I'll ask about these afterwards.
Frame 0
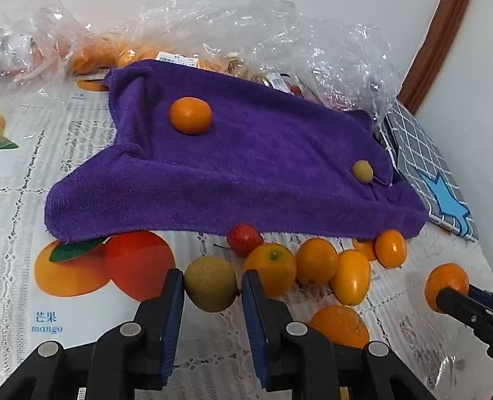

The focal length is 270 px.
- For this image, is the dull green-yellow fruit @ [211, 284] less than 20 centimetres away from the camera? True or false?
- True
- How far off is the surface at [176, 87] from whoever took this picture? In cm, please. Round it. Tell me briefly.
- About 30 centimetres from the camera.
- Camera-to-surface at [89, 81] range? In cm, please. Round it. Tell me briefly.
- Somewhere near 27 centimetres.
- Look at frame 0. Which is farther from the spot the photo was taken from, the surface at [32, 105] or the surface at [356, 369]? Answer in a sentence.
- The surface at [32, 105] is more distant.
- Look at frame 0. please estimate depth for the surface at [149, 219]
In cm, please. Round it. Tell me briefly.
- About 16 centimetres.
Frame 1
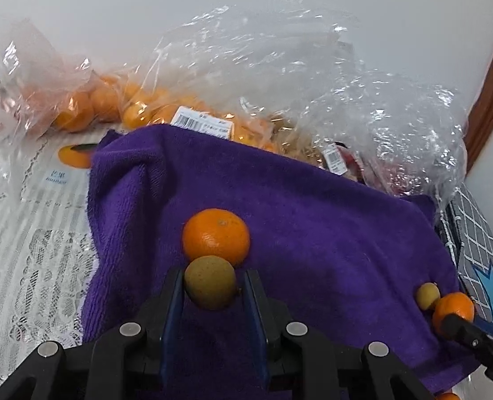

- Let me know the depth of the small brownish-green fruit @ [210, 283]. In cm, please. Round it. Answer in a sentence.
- Its depth is about 11 centimetres.
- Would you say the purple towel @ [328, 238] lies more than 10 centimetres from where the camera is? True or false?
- True
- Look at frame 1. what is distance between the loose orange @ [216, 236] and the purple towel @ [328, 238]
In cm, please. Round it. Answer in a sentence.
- The distance is about 13 centimetres.
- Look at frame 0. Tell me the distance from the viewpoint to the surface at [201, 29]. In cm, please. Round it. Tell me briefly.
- Maybe 36 centimetres.
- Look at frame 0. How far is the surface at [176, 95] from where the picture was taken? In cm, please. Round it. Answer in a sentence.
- The surface at [176, 95] sits about 30 centimetres away.
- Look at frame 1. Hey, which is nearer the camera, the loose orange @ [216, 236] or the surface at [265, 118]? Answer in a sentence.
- The loose orange @ [216, 236] is nearer.
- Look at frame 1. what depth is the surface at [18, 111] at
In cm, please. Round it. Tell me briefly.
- Estimated at 14 centimetres.
